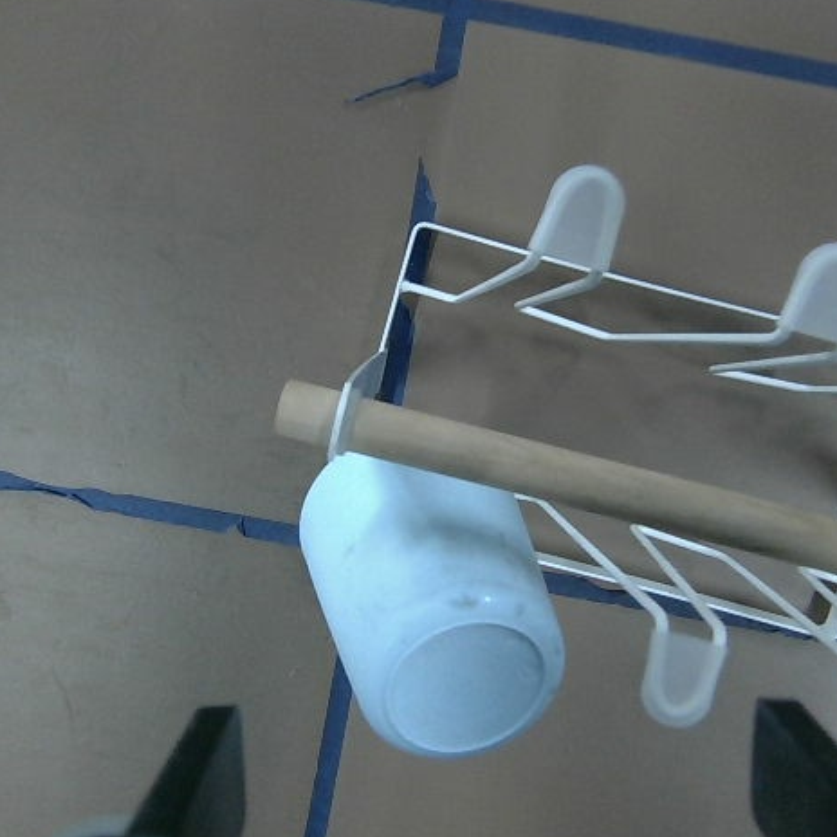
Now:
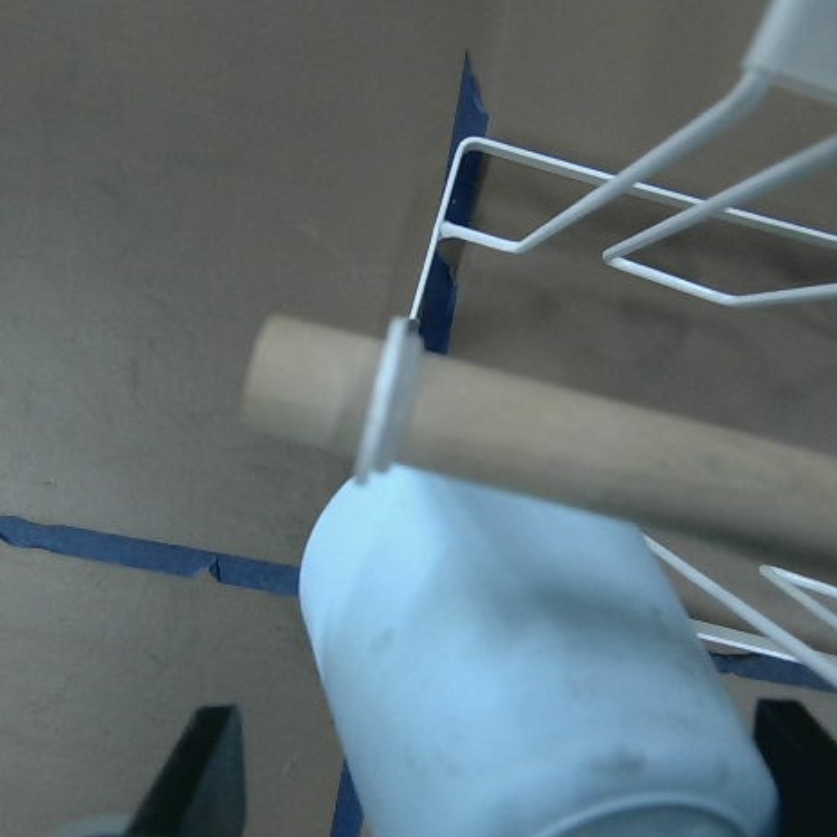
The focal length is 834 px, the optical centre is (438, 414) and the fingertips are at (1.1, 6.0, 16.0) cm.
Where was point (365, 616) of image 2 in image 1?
[339, 538]
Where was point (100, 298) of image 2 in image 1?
[158, 332]
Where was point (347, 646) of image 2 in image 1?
[327, 555]
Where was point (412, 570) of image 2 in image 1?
[366, 512]
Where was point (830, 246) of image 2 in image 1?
[679, 299]
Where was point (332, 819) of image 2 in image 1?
[328, 704]
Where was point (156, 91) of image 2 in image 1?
[198, 185]
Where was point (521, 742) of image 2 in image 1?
[416, 594]
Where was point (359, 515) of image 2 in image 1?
[337, 481]
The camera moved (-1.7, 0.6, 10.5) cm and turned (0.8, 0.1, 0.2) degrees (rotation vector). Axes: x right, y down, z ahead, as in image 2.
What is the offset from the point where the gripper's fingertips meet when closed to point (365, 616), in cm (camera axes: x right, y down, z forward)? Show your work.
In image 1: (339, 538)
Lens distortion: small
Corrected for the turn = (339, 538) rotated by (-0.8, -0.1, -0.2) degrees = (338, 550)
Parallax in y = 550 - 616 = -66 px
Pixels from centre = 550 - 414 = 136 px
Depth = (focal length * move down - pixels from centre * move ahead) / parallax = (834 * 0.6 - 136 * 10.5) / (-66) = (500.4 - 1428) / (-66) = -927.6 / (-66) = 14.1 cm
Right of the camera = (x - centre x) * depth / focal length = (365 - 438) * 14.1 / 834 = -1.2 cm
Down from the camera = (y - centre y) * depth / focal length = (616 - 414) * 14.1 / 834 = 3.4 cm
Offset = (right, down, depth) - fingertips = (-1.2, 3.4, 14.1) - (1.1, 6.0, 16.0) = (-2.3, -2.6, -1.9) cm
Between the fingers? no
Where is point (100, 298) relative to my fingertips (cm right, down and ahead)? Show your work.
In image 1: (158, 332)
Lens distortion: small
Corrected for the turn = (158, 332) rotated by (-0.8, -0.1, -0.2) degrees = (156, 345)
Parallax in x = 156 - 100 = 56 px
Pixels from centre = 156 - 438 = -282 px
Depth = (focal length * move right - pixels from centre * move ahead) / parallax = (834 * (-1.7) - (-282) * 10.5) / 56 = (-1417.8 - (-2961)) / 56 = 1543.2 / 56 = 27.6 cm
Right of the camera = (x - centre x) * depth / focal length = (100 - 438) * 27.6 / 834 = -11.2 cm
Down from the camera = (y - centre y) * depth / focal length = (298 - 414) * 27.6 / 834 = -3.8 cm
Offset = (right, down, depth) - fingertips = (-11.2, -3.8, 27.6) - (1.1, 6.0, 16.0) = (-12.3, -9.8, 11.6) cm
Between the fingers? no
